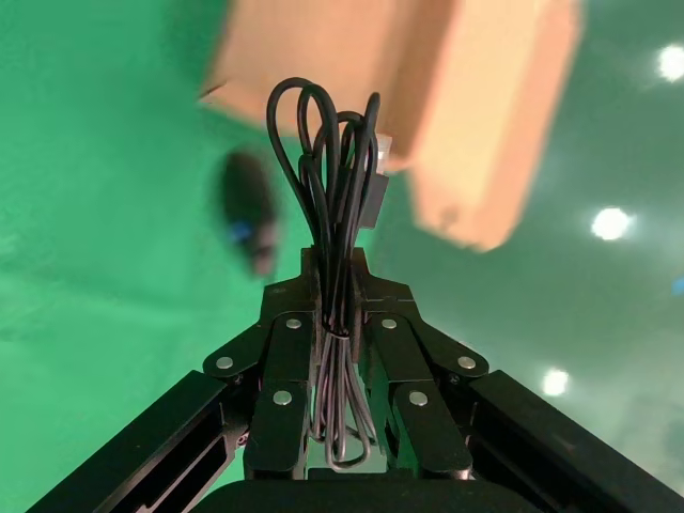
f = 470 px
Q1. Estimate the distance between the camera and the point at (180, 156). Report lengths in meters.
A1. 0.354 metres

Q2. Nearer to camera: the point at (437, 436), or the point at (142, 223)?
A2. the point at (437, 436)

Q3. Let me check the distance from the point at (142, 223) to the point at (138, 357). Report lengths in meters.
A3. 0.110 metres

